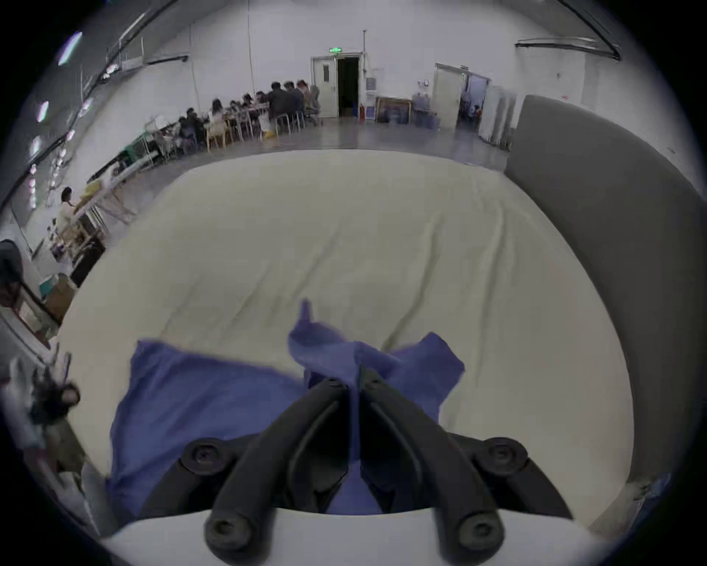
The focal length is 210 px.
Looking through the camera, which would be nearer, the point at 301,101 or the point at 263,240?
the point at 263,240

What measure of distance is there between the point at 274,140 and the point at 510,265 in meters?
4.60

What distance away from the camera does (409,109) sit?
4353mm

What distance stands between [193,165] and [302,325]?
485.3cm

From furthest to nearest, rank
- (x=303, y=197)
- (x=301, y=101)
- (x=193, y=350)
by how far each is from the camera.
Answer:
(x=301, y=101)
(x=303, y=197)
(x=193, y=350)

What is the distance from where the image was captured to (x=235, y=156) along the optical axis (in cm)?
291.7

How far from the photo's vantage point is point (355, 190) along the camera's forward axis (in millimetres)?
604

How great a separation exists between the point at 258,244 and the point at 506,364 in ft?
1.80

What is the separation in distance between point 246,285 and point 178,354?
0.612ft

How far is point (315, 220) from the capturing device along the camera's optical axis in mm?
498

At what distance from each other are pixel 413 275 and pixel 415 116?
242.56 inches

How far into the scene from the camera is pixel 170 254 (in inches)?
17.45

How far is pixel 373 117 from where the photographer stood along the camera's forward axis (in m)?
4.81

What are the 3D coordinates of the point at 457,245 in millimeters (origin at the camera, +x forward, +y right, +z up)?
(440, 240, 86)

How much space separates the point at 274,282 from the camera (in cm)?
37.6

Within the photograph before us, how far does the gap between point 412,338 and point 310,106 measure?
5.68 m

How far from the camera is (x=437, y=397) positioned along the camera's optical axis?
0.728 ft

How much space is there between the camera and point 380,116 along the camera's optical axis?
180.12 inches

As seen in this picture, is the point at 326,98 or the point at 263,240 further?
the point at 326,98

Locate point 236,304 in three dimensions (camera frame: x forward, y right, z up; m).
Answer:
(0.343, -0.213, -0.039)

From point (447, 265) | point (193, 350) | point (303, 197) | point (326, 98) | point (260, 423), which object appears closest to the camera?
point (260, 423)

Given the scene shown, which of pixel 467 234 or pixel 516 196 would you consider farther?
pixel 516 196

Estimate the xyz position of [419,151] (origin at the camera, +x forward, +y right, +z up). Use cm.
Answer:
(290.5, 109.7, 217.4)
